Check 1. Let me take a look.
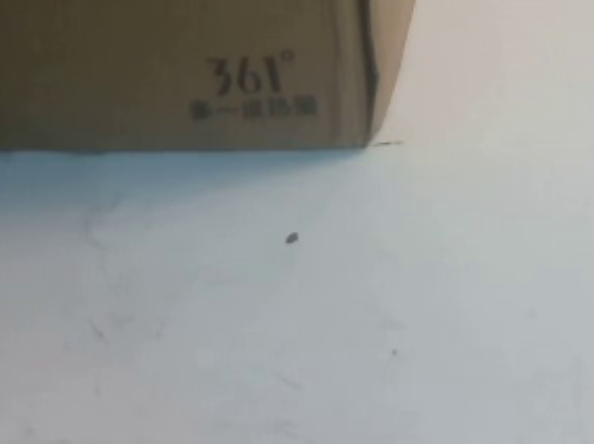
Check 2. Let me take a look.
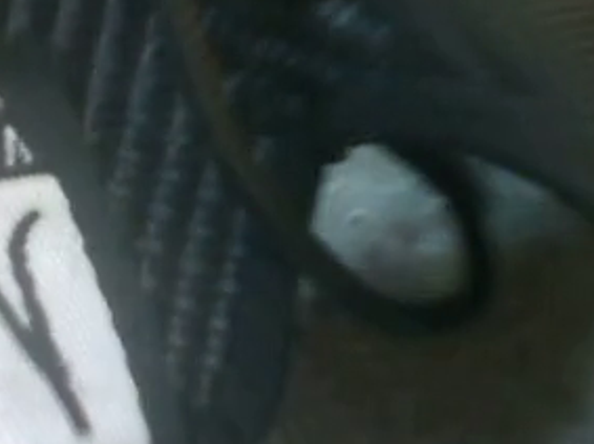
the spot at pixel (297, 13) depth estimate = 136 millimetres
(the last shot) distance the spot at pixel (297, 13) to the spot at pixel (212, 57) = 11 millimetres
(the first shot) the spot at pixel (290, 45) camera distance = 366 millimetres
